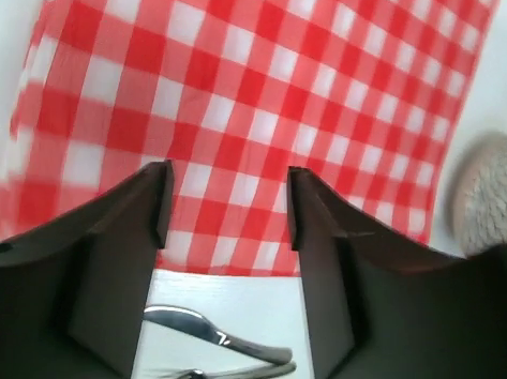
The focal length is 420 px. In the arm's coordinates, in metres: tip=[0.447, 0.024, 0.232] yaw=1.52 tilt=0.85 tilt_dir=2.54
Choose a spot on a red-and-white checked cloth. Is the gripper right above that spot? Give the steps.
Red-and-white checked cloth: at (245, 24)
Where the gripper would land: (98, 103)
Error right in the image ≈ 0.132 m
Error up in the image ≈ 0.065 m
Image right, in the arm's axes = (cos(yaw), sin(yaw)) = (cos(1.52), sin(1.52)) = (0.051, 0.999)
Image up, in the arm's axes = (-sin(yaw), cos(yaw)) = (-0.999, 0.051)
Move = error right · image right + error up · image up = 0.132 · (0.051, 0.999) + 0.065 · (-0.999, 0.051) = (-0.058, 0.135) m
Target = tip + move = (0.447, 0.024) + (-0.058, 0.135) = (0.389, 0.159) m
Distance to move = √((-0.058)² + 0.135²) = 0.147 m
Lined up (within 0.02 m)? 0.147 ≥ 0.02, so no
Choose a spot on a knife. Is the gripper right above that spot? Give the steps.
Knife: at (188, 321)
Where the gripper would land: (98, 103)
Error right in the image ≈ 0.077 m
Error up in the image ≈ -0.225 m
Image right, in the arm's axes = (cos(yaw), sin(yaw)) = (cos(1.52), sin(1.52)) = (0.051, 0.999)
Image up, in the arm's axes = (-sin(yaw), cos(yaw)) = (-0.999, 0.051)
Move = error right · image right + error up · image up = 0.077 · (0.051, 0.999) + (-0.225) · (-0.999, 0.051) = (0.229, 0.065) m
Target = tip + move = (0.447, 0.024) + (0.229, 0.065) = (0.676, 0.089) m
Distance to move = √(0.229² + 0.065²) = 0.238 m
Lined up (within 0.02 m)? 0.238 ≥ 0.02, so no
